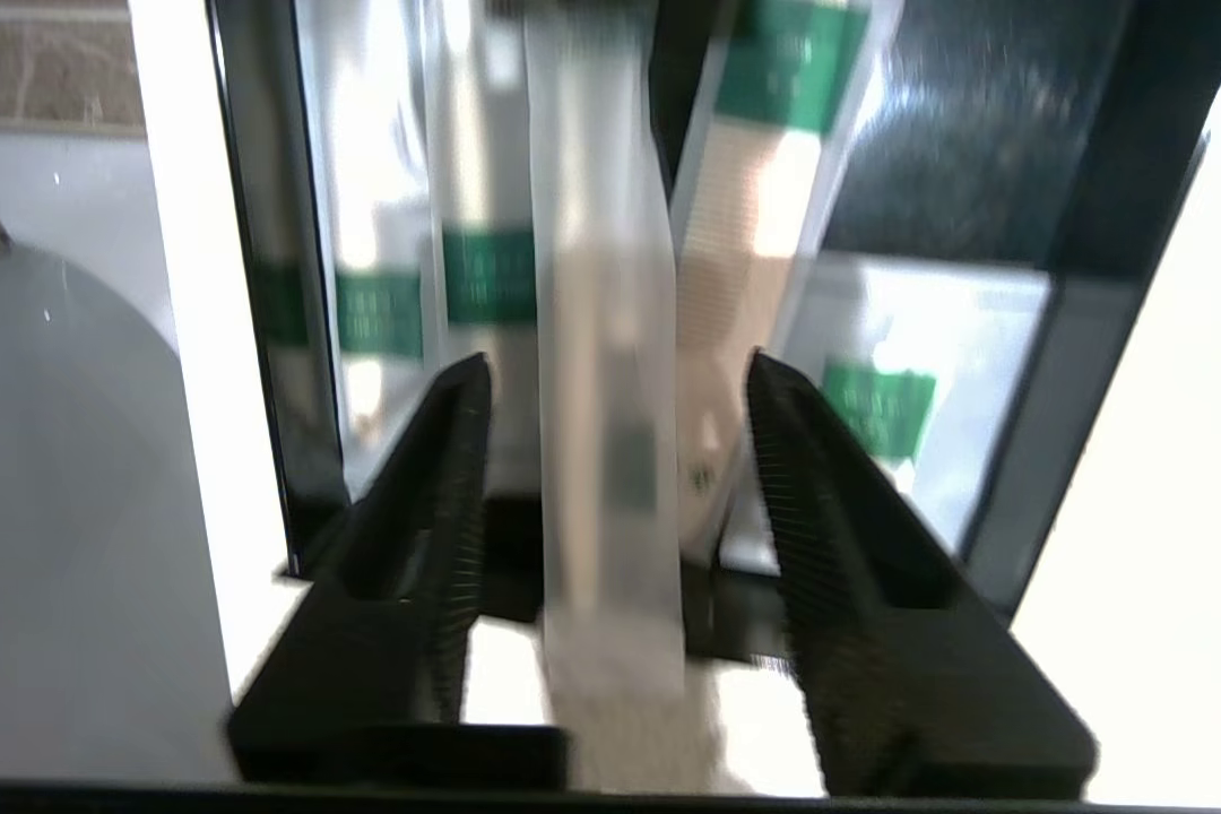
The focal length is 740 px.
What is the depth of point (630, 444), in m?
0.21
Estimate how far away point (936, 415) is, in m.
0.19
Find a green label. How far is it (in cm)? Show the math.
Pixel: (793, 37)
Edge pixels: (728, 47), (849, 74)
Size in pixels = sqrt((849 - 728)^2 + (74 - 47)^2) = 124 px
True size: about 2.8 cm
Depth = focal length * true size / size in pixels = 740 * 2.8 / 124 = 16.7 cm
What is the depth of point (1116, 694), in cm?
23.2
